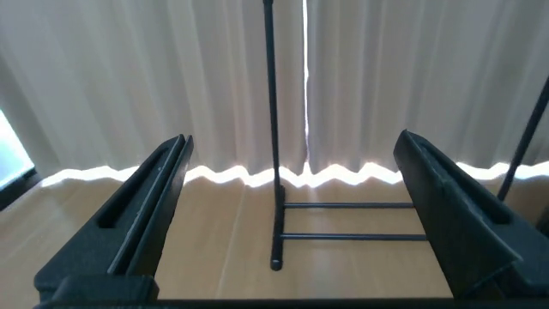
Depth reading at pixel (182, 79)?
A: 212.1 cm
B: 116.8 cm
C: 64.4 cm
B: 116.8 cm
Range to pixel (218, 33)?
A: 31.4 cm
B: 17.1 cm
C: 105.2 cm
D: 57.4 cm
C: 105.2 cm
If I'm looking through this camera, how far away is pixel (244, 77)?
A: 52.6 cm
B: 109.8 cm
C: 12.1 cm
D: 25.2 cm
B: 109.8 cm
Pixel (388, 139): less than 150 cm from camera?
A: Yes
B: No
A: Yes
